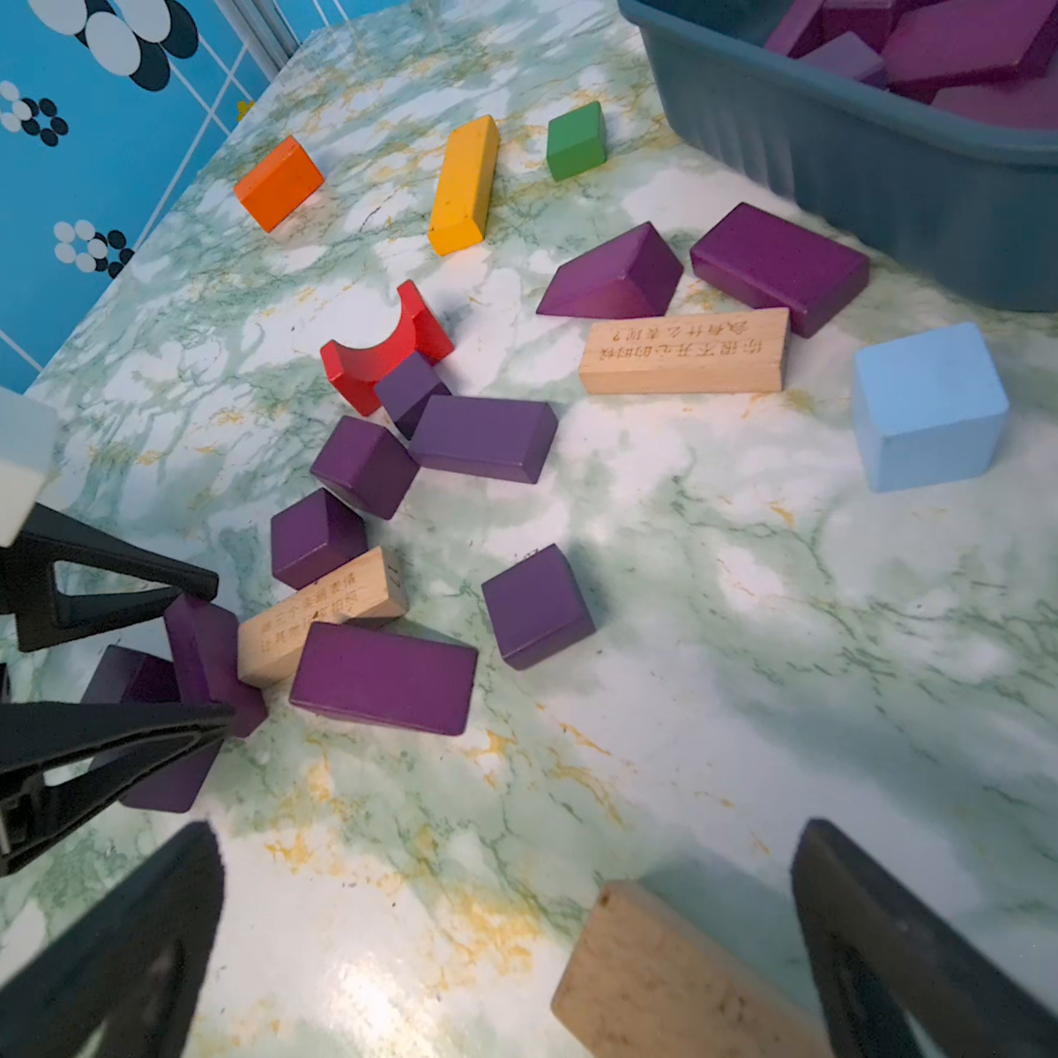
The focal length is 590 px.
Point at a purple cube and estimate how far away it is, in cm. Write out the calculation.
Pixel: (537, 607)
Edge pixels: (512, 567), (557, 651)
Size in pixels = sqrt((557 - 512)^2 + (651 - 567)^2) = 95 px
Physical size: about 3.1 cm
Depth = focal length * physical size / size in pixels = 590 * 3.1 / 95 = 19.3 cm
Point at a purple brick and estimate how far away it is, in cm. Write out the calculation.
Pixel: (760, 258)
Edge pixels: (714, 227), (847, 304)
Size in pixels = sqrt((847 - 714)^2 + (304 - 227)^2) = 154 px
Physical size: about 6.1 cm
Depth = focal length * physical size / size in pixels = 590 * 6.1 / 154 = 23.4 cm
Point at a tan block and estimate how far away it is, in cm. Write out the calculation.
Pixel: (718, 350)
Edge pixels: (584, 354), (784, 349)
Size in pixels = sqrt((784 - 584)^2 + (354 - 349)^2) = 200 px
Physical size: about 7.3 cm
Depth = focal length * physical size / size in pixels = 590 * 7.3 / 200 = 21.5 cm
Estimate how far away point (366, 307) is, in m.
0.351
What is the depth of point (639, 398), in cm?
23.8
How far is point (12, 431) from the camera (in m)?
0.154
